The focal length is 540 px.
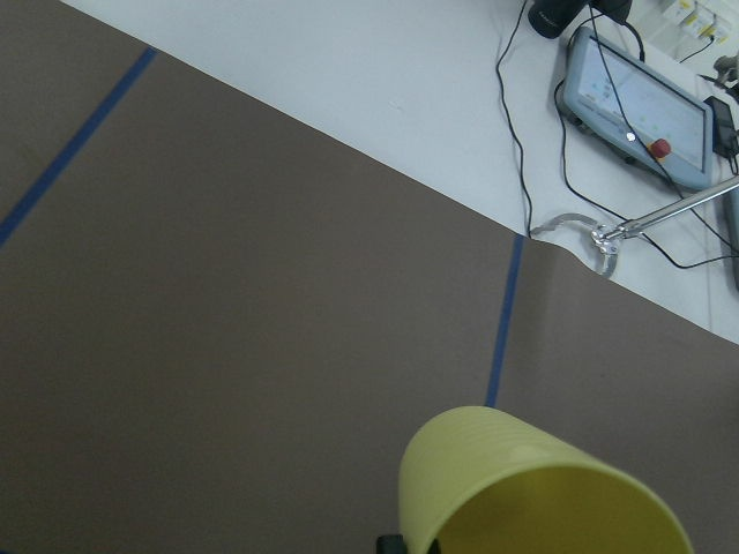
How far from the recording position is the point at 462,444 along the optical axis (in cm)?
18.4

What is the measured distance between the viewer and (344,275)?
18.25 inches

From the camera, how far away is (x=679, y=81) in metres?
1.019

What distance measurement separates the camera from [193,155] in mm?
454

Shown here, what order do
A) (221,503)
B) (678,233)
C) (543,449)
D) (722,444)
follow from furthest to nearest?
(678,233) > (722,444) > (221,503) > (543,449)

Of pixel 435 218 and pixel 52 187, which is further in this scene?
pixel 435 218

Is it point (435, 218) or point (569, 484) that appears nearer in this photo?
point (569, 484)

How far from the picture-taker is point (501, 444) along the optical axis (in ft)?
0.577

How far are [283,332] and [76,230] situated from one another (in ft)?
0.553

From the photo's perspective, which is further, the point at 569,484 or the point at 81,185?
the point at 81,185

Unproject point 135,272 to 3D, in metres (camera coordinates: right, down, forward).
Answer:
(-0.173, -0.005, 0.396)

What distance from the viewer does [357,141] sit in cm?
66.8

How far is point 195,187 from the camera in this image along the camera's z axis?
0.442 m

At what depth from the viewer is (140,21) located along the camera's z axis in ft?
2.019

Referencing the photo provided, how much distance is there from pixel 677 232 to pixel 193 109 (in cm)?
74.6

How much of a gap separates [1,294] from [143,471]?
0.151 meters

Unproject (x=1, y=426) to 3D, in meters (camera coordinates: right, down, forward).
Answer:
(-0.226, 0.090, 0.327)

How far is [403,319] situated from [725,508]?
38.0 cm

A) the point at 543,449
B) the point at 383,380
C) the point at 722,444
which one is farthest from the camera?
the point at 722,444

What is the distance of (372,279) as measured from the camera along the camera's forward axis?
0.473 m

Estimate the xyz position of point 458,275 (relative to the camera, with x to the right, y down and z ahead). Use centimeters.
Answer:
(8.5, -0.5, 51.2)

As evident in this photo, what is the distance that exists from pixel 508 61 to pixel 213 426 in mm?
737

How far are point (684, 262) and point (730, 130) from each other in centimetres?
35.4
